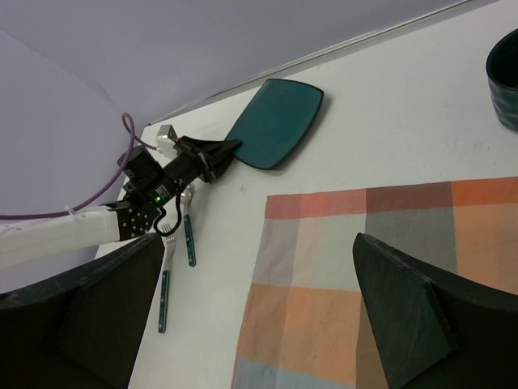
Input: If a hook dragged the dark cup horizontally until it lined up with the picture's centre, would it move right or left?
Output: Left.
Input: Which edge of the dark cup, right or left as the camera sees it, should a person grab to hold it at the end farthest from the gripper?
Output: Right.
